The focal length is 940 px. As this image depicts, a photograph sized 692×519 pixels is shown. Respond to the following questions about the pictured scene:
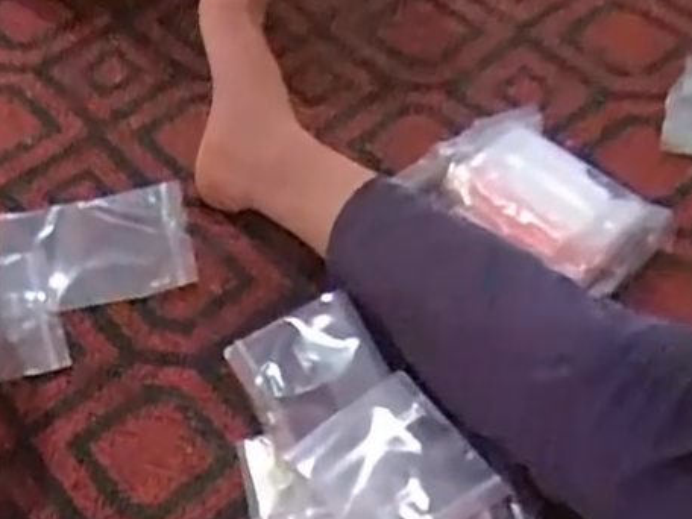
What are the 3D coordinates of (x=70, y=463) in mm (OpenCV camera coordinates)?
(-182, 135, 596)

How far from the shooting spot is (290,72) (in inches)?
33.16

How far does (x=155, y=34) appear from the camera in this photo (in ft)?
2.81

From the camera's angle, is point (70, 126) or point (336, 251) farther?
point (70, 126)

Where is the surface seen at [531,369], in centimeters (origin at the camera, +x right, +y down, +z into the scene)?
(11.4, 6.9, 60.0)

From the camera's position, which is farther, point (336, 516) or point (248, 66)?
point (248, 66)

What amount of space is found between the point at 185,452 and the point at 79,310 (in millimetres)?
145

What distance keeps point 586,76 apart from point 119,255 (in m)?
0.43

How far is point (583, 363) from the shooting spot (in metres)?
0.58

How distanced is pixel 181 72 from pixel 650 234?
400mm

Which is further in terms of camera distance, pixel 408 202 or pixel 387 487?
pixel 408 202

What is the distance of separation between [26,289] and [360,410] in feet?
0.86

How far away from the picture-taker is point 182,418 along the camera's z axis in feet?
2.08

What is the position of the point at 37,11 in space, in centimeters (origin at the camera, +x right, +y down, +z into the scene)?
(-28.8, -23.0, 87.4)

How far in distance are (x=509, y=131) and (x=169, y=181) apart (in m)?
0.27

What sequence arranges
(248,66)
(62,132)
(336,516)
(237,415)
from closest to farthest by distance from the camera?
(336,516) < (237,415) < (248,66) < (62,132)

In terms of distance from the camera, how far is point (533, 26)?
903mm

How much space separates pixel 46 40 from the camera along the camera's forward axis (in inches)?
33.62

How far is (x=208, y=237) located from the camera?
72.5cm

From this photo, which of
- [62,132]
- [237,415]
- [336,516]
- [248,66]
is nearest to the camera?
[336,516]

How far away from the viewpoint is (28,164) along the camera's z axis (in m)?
0.76

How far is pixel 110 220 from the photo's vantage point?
72.6cm

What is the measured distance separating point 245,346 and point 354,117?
25.7 cm
